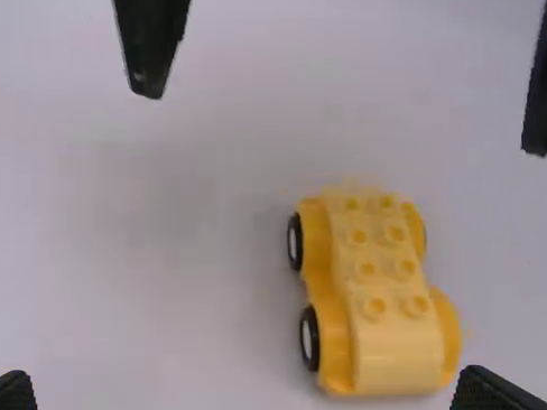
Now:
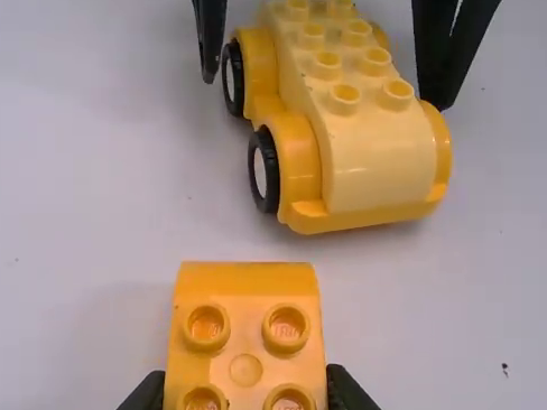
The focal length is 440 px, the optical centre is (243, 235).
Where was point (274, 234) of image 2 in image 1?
[313, 387]
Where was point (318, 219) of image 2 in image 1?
[346, 392]
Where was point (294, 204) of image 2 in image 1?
[328, 378]
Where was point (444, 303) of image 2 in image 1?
out of view
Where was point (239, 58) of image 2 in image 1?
[300, 229]
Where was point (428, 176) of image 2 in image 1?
[437, 366]
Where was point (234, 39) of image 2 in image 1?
[297, 213]
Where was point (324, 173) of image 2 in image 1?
[353, 359]
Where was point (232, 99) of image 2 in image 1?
[293, 256]
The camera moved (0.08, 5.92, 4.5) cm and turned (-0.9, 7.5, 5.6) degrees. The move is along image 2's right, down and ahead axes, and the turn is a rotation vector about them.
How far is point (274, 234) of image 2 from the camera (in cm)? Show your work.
In image 1: (313, 387)
Lens distortion: small
With the camera's turn undone = (313, 387) rotated by (0.9, -7.5, -5.6) degrees = (269, 373)
Shift in y = 373 - 234 = 139 px
Pixels from centre = 373 - 235 = 138 px
Depth = (focal length * move down - pixels from centre * move ahead) / shift = (440 * 5.92 - 138 * 4.5) / 139 = (2604.8 - 621) / 139 = 1983.8 / 139 = 14.3 cm
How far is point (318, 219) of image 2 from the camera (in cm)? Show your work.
In image 1: (346, 392)
Lens distortion: small
With the camera's turn undone = (346, 392) rotated by (0.9, -7.5, -5.6) degrees = (300, 373)
Shift in y = 373 - 219 = 154 px
Pixels from centre = 373 - 235 = 138 px
Depth = (focal length * move down - pixels from centre * move ahead) / shift = (440 * 5.92 - 138 * 4.5) / 154 = (2604.8 - 621) / 154 = 1983.8 / 154 = 12.9 cm
